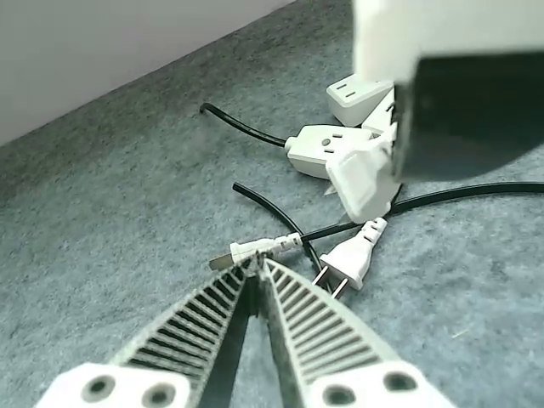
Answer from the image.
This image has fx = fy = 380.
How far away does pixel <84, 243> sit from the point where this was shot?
11.7 inches.
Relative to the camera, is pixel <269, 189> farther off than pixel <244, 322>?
Yep.
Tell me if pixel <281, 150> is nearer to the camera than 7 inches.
Nope.
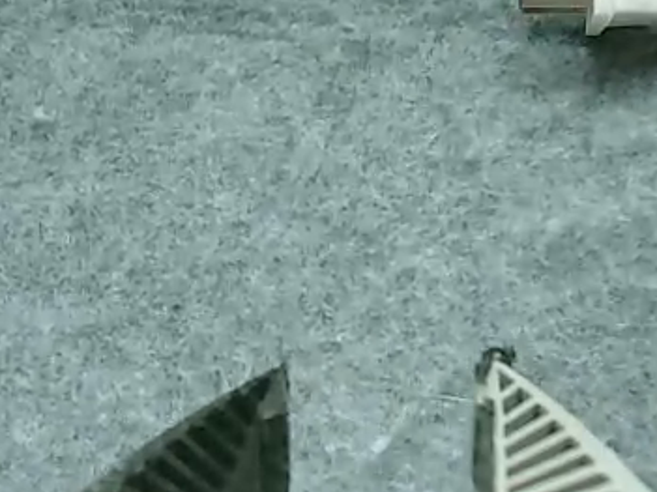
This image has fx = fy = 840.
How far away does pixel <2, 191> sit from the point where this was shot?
9.0 inches.
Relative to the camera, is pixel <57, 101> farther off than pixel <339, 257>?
Yep.
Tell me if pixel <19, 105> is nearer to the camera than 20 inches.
Yep.
